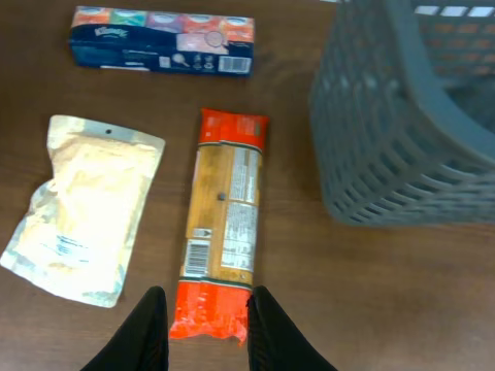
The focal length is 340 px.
Given the gripper's current pointing direction, how far ahead of the fingertips is the pasta packet in cm?
Answer:
27.6
Which side of the fingers is the pasta packet on, and how far over in cm?
Answer:
right 0.2
